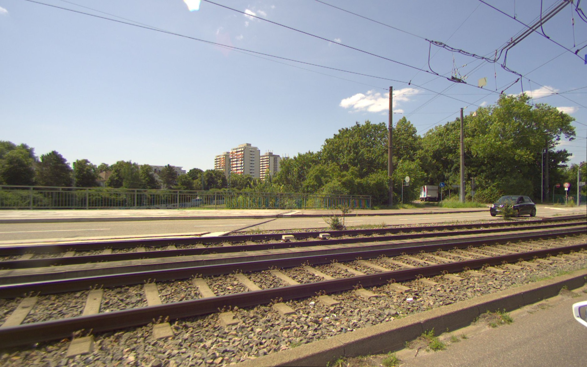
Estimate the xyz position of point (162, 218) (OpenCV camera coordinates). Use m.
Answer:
(-6.04, 1.42, 13.61)

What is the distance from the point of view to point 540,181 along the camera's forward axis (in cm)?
5342

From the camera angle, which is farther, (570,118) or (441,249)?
(570,118)

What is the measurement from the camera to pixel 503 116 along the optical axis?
5048cm

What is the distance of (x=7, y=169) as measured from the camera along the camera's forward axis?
246 feet

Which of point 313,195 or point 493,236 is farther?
point 313,195

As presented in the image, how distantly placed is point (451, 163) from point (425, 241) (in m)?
58.7

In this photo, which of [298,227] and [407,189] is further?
[407,189]

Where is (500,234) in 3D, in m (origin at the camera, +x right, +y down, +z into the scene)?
(6.37, 1.45, 9.39)

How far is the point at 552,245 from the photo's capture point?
7.76m

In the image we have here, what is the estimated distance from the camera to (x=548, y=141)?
5263cm

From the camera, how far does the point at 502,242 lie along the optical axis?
8.68 metres

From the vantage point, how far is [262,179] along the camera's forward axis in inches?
924

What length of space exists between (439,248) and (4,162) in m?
101

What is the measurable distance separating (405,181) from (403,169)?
247 centimetres

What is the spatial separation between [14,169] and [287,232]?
97.6 meters

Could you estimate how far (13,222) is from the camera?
10402mm

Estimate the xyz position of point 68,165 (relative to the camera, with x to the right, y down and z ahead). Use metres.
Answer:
(-59.72, -5.03, 79.27)

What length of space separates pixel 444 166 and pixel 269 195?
5436 centimetres

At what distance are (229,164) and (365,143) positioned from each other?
125 ft

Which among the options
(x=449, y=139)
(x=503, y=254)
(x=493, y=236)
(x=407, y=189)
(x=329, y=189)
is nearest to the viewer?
(x=503, y=254)

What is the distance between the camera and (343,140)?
31.2m

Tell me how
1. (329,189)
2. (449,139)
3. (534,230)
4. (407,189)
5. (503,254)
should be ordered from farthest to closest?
(449,139) > (407,189) > (329,189) > (534,230) > (503,254)
